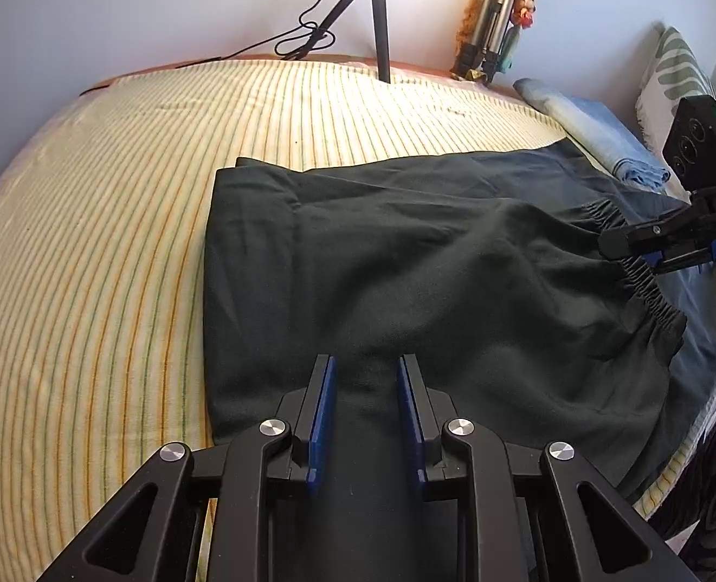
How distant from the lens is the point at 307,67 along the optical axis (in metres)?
0.39

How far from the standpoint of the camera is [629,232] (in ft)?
0.63

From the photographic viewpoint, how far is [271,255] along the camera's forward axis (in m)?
0.17

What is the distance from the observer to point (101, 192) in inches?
7.46

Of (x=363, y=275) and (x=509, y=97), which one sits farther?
(x=509, y=97)

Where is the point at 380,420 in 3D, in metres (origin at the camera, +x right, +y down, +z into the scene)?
(0.009, 0.054, 0.131)

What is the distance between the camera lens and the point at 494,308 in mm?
162

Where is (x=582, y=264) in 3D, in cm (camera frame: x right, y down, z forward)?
(15.6, -1.7, 19.3)

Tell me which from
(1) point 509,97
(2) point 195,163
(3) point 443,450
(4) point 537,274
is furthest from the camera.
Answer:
(1) point 509,97

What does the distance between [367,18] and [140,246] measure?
54.7 centimetres

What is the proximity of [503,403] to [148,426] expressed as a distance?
15.7 centimetres

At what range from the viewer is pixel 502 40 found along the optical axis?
0.43 m

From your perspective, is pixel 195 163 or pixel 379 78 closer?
pixel 195 163

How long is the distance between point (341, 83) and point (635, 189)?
42.7cm

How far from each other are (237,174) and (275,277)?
0.296 feet

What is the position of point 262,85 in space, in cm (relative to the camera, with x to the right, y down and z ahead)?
(-11.9, -24.7, 33.6)

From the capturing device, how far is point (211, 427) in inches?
4.56

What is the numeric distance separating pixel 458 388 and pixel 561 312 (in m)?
0.08

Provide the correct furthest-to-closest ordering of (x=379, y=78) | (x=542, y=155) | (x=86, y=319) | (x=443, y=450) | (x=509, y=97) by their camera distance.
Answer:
1. (x=509, y=97)
2. (x=379, y=78)
3. (x=542, y=155)
4. (x=86, y=319)
5. (x=443, y=450)

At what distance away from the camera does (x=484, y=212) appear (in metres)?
0.20

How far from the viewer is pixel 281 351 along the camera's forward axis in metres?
0.14

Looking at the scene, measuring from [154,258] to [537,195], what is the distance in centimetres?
28.5

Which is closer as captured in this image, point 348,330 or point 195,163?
point 348,330
